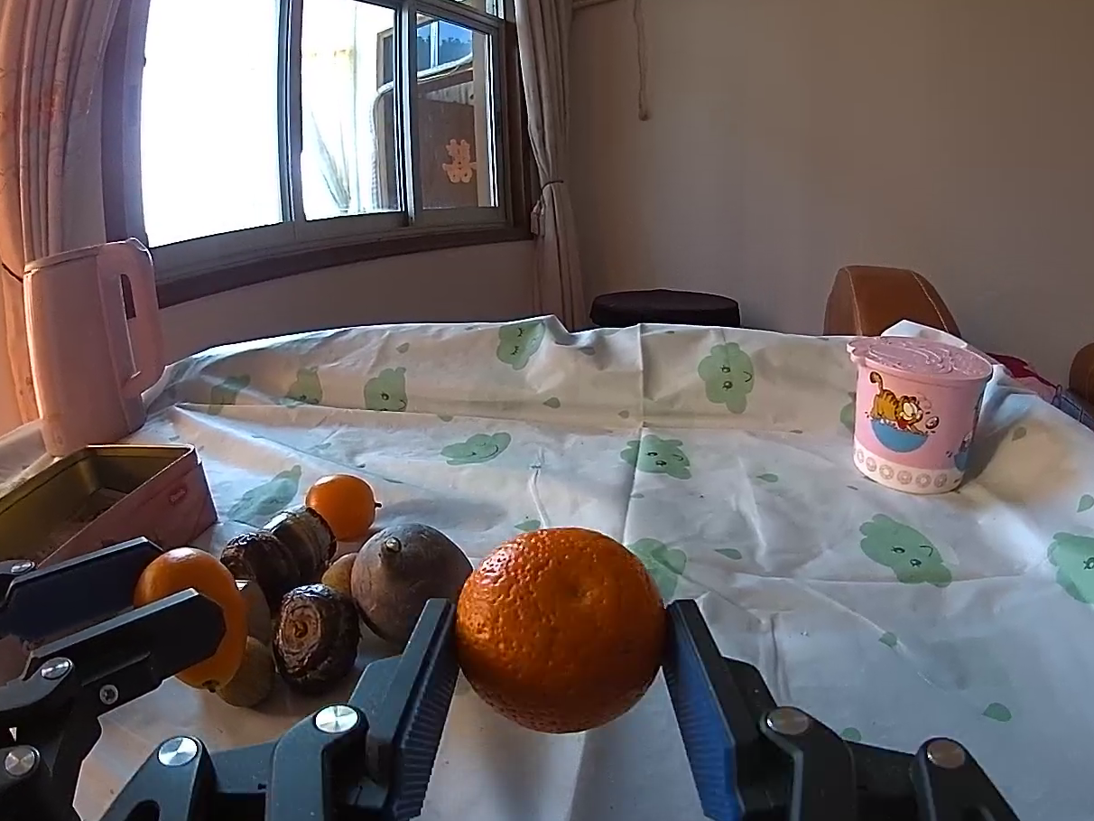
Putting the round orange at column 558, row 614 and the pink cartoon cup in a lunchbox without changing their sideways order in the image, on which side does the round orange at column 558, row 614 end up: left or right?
left
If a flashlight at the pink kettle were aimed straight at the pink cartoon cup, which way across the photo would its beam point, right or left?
right
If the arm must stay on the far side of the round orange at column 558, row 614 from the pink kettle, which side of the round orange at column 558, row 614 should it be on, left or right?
right
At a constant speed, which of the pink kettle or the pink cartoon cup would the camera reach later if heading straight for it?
the pink kettle
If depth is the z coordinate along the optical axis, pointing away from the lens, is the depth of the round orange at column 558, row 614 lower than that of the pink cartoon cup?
yes
